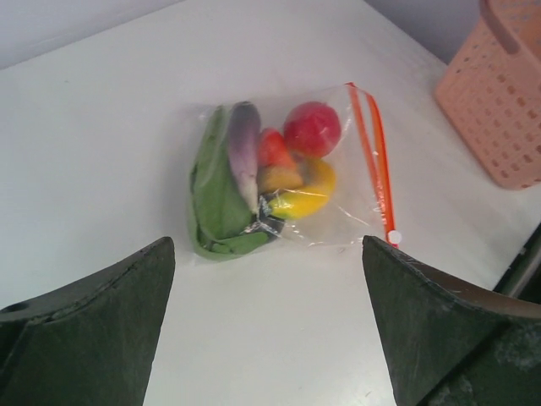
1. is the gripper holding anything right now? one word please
no
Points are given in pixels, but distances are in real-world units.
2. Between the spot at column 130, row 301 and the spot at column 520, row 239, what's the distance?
57.1 centimeters.
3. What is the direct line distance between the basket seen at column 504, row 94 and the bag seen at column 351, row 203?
26.2 centimeters.
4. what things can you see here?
a clear zip bag of toy-like fruits and vegetables, a pink basket, a white table, two dark gripper fingers
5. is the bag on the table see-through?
yes, it's a clear plastic bag.
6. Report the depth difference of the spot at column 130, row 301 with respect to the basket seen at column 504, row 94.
-35.4 centimeters.
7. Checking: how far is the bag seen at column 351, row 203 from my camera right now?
47.4 centimeters.
